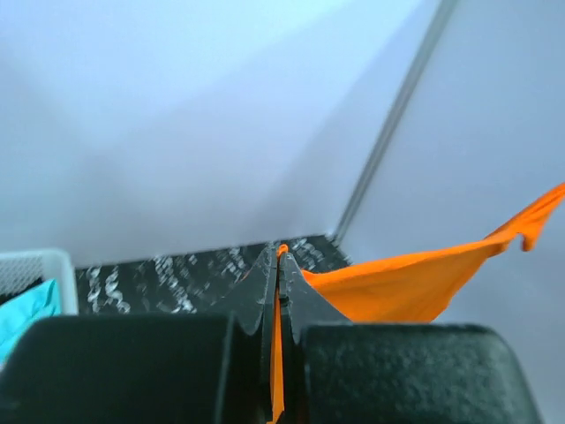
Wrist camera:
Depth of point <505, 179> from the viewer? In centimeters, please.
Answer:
82.7 centimeters.
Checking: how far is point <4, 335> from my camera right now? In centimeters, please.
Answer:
59.1 centimeters.
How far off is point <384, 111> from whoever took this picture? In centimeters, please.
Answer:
104.0 centimeters.
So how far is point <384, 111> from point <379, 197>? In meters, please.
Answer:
0.273 meters.
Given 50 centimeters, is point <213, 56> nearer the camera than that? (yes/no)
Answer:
No.
